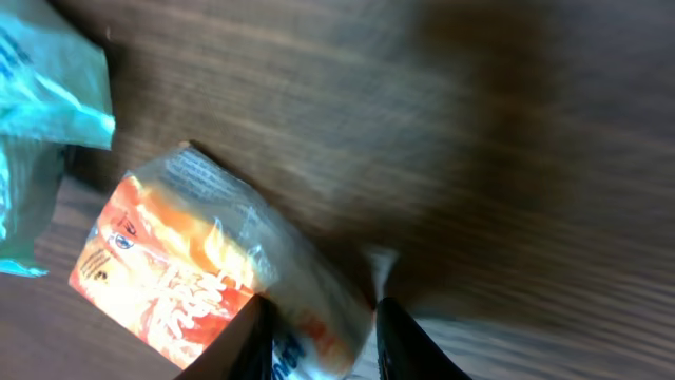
How far is the spot at (323, 205) to the spot at (237, 114)? (in millimeters) A rough figure will do.
33 mm
Tell me the distance from the viewpoint to the spot at (60, 208). (in millimeters) A rough figure will do.
131 mm
Is the spot at (39, 57) in excess of 40 mm from the lens? (yes/no)
Yes
Let me know the depth of the spot at (303, 219). (in millimeters) A rough figure will do.
96 mm
